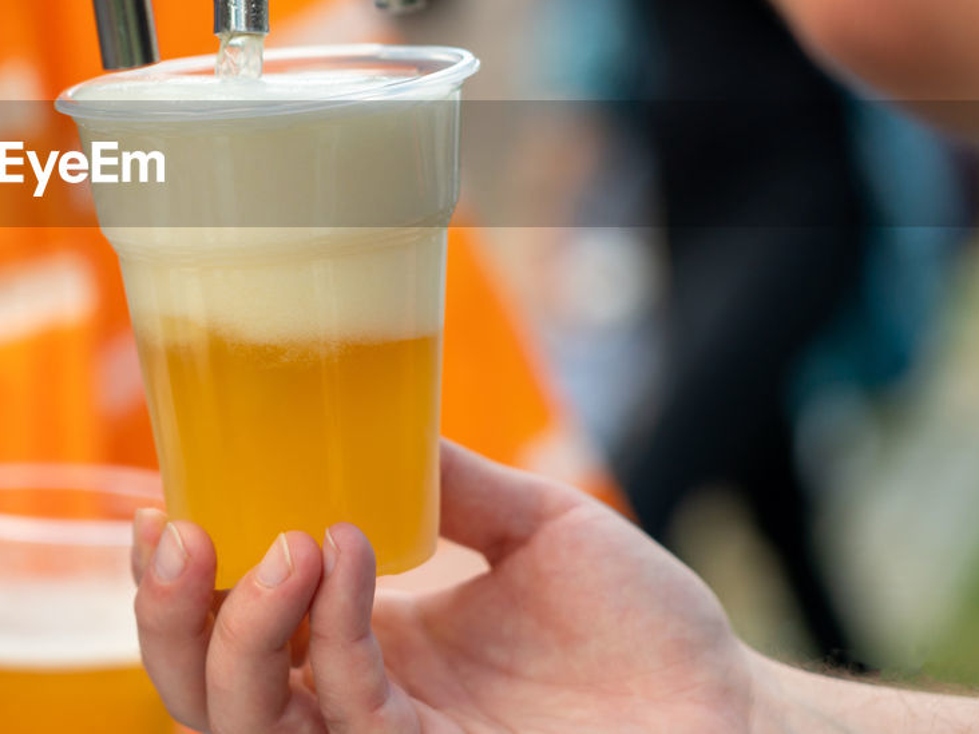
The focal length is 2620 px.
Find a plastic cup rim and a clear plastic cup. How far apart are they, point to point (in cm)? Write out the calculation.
Plastic cup rim: at (284, 106), depth ≈ 59.0 cm
Clear plastic cup: at (290, 288), depth ≈ 61.1 cm
Difference in the image plane ≈ 4.2 cm
Depth difference = 61.1 - 59.0 = 2.1 cm
Total distance = √(difference in the image plane² + depth difference²) = √(4.2² + 2.1²) = 4.7 cm
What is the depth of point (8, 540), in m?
0.740
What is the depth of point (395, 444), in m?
0.635
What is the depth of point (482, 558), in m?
0.775
